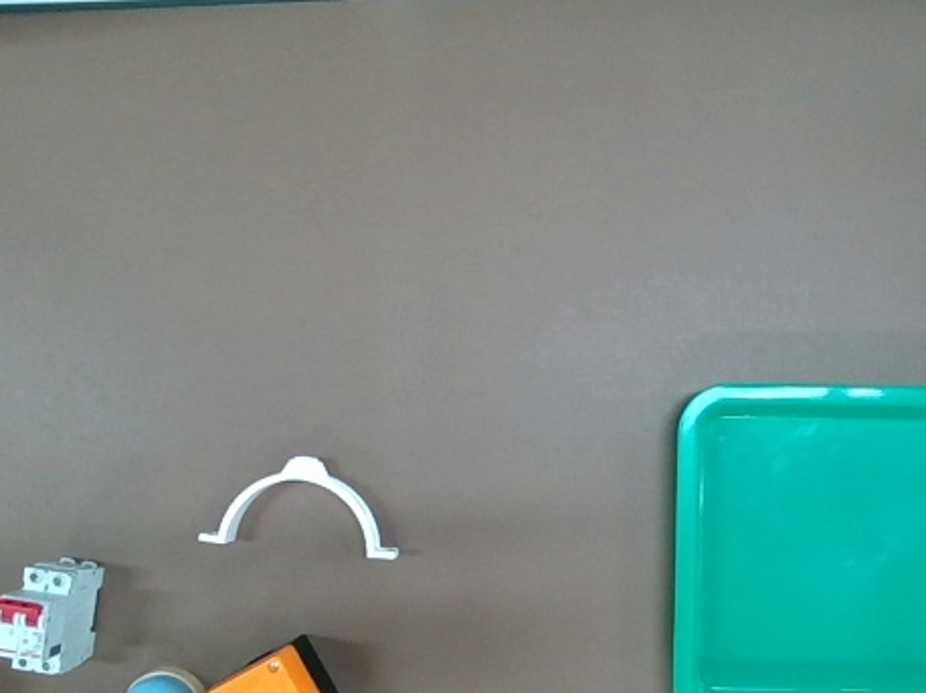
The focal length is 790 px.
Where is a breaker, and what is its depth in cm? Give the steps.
Pixel: (45, 625)
Edge pixels: (39, 671), (53, 565)
Span in the image = √((53 − 39)² + (671 − 565)²) = 107 px
Actual span ≈ 7.6 cm
Depth = focal length × actual span ÷ span in the image = 790 × 7.6 ÷ 107 = 56.1 cm
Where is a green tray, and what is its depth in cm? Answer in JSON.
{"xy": [898, 550], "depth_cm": 60.8}
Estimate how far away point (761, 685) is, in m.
0.614
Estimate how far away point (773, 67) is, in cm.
59.3
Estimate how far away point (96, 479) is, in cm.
61.2
